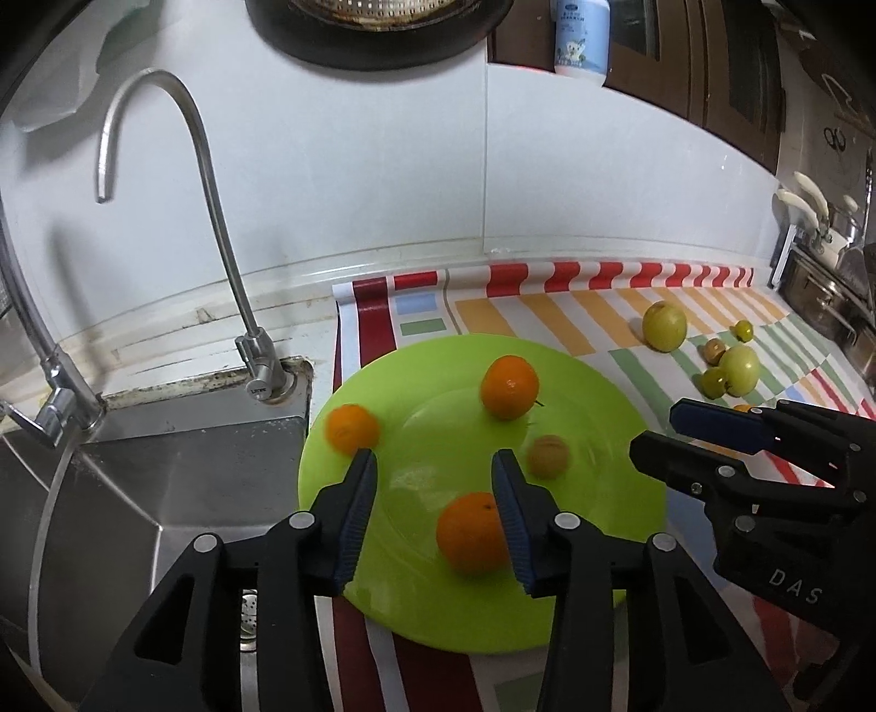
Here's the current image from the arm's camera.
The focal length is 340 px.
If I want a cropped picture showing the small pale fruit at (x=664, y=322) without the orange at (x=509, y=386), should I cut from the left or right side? Left
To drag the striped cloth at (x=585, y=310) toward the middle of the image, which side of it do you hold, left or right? Left
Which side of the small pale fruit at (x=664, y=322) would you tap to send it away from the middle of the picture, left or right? Left
